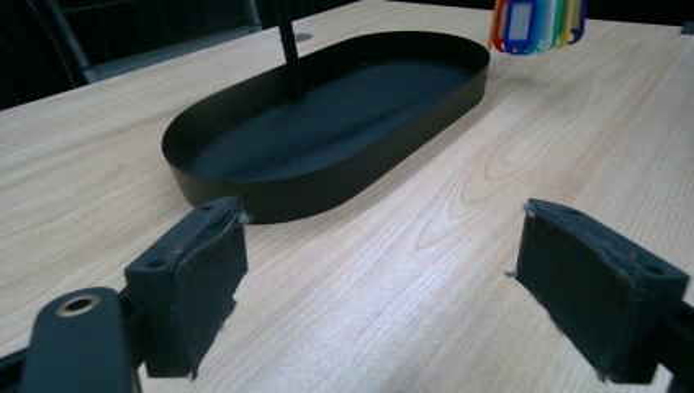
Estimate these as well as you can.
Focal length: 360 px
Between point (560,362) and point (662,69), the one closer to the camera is point (560,362).
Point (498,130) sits 27 centimetres from the camera.
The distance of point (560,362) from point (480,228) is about 7 centimetres.
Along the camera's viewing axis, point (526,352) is 14 centimetres out.
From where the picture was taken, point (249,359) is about 15 centimetres away.
